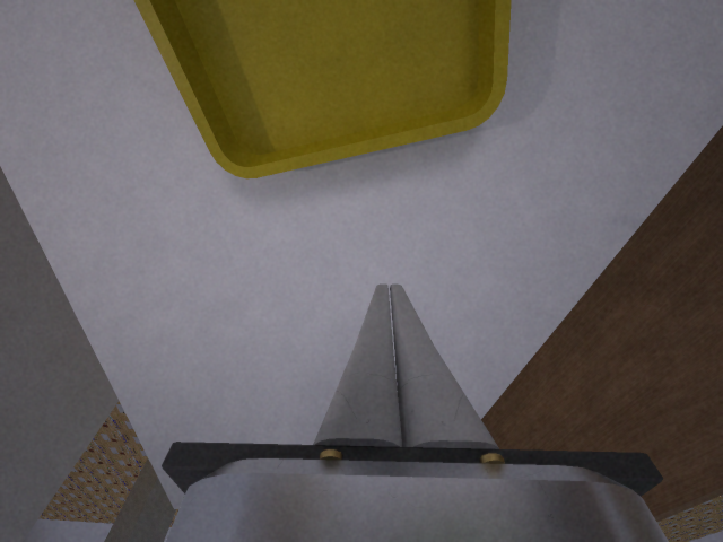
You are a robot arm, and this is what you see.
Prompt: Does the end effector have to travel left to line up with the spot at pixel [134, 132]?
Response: yes

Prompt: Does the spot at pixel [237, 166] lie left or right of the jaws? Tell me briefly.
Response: Confirmed: left.

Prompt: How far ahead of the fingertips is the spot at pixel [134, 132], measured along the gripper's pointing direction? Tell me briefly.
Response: About 0.134 m.

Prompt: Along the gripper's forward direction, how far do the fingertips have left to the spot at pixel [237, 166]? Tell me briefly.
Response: Close to 0.103 m.

